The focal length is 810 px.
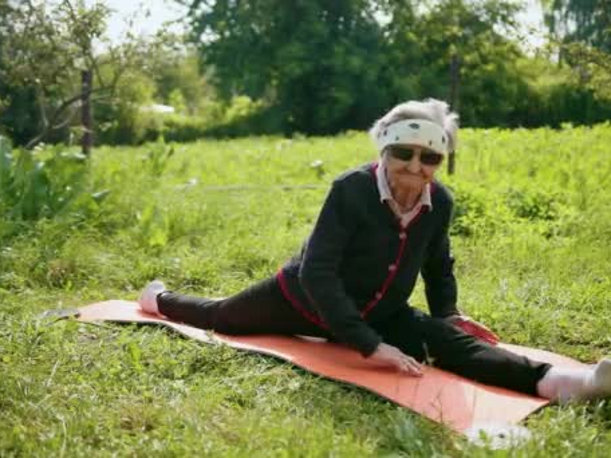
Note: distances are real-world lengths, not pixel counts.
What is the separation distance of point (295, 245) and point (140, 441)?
3282 mm

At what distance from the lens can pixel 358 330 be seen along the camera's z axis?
3.07 m

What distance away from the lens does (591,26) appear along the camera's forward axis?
31.0m

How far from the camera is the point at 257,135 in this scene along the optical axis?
2175 cm

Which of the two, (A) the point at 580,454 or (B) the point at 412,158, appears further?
(B) the point at 412,158

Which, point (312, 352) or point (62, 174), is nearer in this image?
point (312, 352)

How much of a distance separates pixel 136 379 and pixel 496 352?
139 centimetres

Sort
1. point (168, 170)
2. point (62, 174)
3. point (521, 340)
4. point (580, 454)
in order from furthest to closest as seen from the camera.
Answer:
point (168, 170)
point (62, 174)
point (521, 340)
point (580, 454)

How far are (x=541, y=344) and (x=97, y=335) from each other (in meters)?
2.04

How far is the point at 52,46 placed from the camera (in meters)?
7.37

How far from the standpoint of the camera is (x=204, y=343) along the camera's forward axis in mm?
3524

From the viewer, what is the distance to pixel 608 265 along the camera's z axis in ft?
15.8

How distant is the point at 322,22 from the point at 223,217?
18.6 metres

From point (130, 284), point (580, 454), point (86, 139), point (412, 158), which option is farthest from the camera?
point (86, 139)

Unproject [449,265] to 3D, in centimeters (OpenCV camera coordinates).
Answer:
(62, 16, 350)

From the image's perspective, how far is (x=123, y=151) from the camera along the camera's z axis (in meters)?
14.5

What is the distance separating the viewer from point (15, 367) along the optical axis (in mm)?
3132

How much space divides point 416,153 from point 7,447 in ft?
5.68

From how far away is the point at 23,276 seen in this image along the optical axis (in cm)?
475

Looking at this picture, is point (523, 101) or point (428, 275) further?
point (523, 101)

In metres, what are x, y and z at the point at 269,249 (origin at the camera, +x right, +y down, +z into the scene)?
(-0.24, 0.14, 5.55)

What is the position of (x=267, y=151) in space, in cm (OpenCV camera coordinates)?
(-59, -119, 1253)

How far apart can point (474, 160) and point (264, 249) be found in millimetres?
4502
